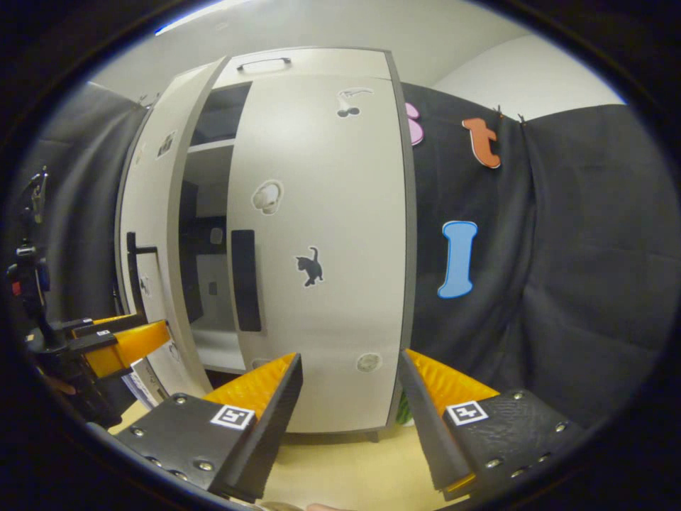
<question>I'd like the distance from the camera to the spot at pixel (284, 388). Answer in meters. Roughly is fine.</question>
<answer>0.10 meters.</answer>
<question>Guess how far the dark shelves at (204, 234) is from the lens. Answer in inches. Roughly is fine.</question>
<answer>23 inches.</answer>
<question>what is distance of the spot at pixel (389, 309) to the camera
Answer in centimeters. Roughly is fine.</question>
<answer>32 centimeters.</answer>
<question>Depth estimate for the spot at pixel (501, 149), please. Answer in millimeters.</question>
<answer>652 millimeters.</answer>
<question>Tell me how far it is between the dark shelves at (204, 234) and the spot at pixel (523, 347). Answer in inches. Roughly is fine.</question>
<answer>52 inches.</answer>
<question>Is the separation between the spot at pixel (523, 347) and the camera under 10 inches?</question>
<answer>No.</answer>
